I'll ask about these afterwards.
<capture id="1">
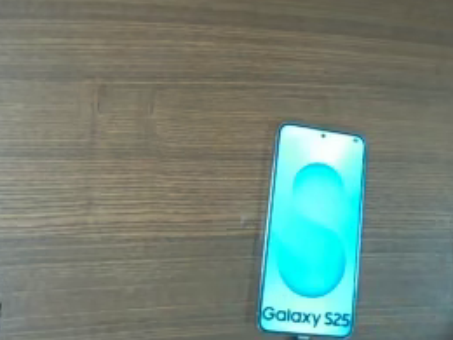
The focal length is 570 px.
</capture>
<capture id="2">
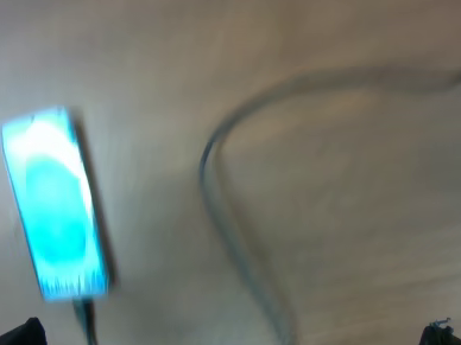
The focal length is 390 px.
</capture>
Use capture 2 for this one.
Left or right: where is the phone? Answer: Left
